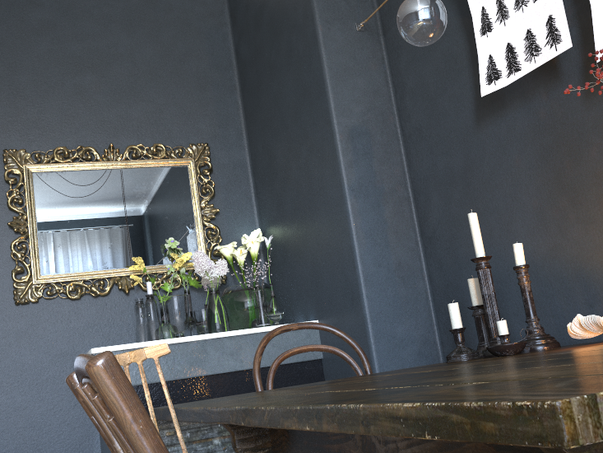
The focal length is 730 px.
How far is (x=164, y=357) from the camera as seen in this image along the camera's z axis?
9.89 feet

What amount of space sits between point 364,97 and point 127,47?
1.54 meters

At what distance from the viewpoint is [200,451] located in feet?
11.6

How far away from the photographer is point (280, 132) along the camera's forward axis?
355 cm

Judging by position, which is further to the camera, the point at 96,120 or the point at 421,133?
the point at 96,120

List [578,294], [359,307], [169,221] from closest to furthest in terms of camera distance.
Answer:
[578,294]
[359,307]
[169,221]

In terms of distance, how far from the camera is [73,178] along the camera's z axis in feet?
11.9

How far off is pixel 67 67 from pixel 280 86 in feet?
3.81

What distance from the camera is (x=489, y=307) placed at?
2.04 metres

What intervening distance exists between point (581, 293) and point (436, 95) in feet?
3.26

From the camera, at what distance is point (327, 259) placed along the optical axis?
3.14 metres

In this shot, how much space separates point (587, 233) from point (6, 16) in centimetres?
305

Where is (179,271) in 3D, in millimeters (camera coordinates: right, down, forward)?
(-623, 230, 3716)

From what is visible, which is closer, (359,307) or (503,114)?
(503,114)

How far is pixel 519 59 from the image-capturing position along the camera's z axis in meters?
2.22

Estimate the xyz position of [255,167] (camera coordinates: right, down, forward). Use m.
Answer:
(-0.25, -0.32, 3.95)

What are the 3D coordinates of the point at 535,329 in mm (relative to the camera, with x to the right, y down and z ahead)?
(617, 272, 1941)

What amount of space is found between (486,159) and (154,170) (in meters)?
1.88

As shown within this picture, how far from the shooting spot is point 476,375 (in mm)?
1014

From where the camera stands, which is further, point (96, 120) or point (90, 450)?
point (96, 120)

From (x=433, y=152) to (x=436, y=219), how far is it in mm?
261

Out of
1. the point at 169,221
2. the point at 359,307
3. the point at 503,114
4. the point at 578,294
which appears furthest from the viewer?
the point at 169,221

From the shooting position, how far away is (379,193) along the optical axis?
2984 mm
